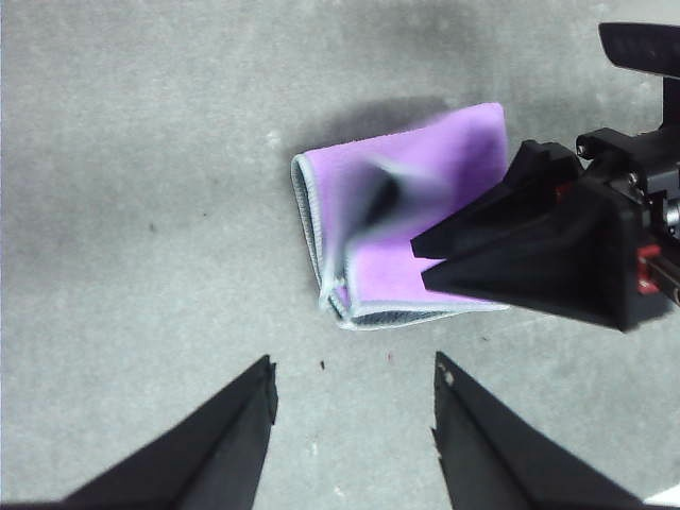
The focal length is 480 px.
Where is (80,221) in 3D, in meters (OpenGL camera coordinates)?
(-0.145, 0.017, -0.258)

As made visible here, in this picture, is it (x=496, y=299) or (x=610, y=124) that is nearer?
(x=496, y=299)

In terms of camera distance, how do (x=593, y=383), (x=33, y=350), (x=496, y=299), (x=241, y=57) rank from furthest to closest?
(x=593, y=383) → (x=241, y=57) → (x=33, y=350) → (x=496, y=299)

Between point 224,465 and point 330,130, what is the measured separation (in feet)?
0.811

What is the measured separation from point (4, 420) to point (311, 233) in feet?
0.603

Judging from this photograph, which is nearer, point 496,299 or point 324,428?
point 496,299

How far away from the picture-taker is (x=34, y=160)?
253 millimetres

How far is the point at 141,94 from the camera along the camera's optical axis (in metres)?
0.271

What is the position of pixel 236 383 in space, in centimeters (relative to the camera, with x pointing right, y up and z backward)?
(-2.6, -2.9, -10.8)

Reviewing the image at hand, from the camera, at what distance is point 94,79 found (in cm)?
26.4

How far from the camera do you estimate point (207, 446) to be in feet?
0.269

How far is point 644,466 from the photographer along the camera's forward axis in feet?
1.205

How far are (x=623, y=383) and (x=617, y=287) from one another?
237 mm

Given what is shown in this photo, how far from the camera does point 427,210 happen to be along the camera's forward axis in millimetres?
292

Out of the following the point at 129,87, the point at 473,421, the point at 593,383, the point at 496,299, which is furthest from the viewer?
the point at 593,383

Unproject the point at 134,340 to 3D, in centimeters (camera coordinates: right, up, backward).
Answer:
(-11.8, -4.7, -26.2)

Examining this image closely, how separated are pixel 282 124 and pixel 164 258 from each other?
0.105 meters

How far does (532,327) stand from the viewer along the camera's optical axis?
1.125 feet

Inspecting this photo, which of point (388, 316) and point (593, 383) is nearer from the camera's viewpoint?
point (388, 316)

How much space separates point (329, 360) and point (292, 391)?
0.028 meters

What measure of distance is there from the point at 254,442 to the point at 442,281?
0.134 m

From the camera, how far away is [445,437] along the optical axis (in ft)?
0.360

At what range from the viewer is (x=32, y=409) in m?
0.245
